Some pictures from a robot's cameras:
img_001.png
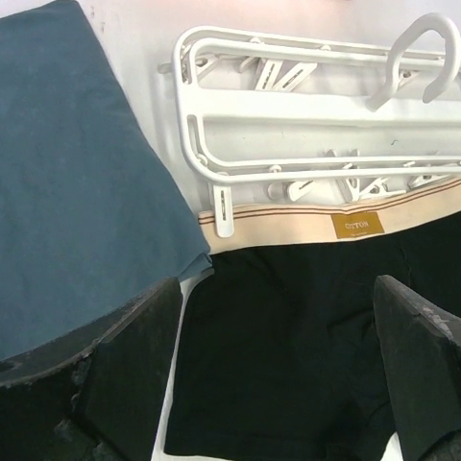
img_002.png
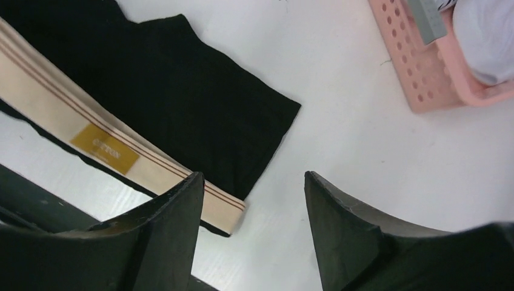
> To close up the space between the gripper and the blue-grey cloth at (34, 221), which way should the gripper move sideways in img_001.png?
left
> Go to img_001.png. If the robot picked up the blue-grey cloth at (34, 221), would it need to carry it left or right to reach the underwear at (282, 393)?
right
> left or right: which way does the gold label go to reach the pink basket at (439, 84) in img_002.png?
right
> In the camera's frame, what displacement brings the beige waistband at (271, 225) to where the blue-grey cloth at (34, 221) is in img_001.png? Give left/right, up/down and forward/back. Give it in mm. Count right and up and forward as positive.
[-160, 2, -68]
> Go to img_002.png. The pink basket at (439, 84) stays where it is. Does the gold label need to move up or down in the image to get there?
up
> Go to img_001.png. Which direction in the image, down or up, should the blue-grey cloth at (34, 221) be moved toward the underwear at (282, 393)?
down
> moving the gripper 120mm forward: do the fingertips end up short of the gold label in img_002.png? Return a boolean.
False
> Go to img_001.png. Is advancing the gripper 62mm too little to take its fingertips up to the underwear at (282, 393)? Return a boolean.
False
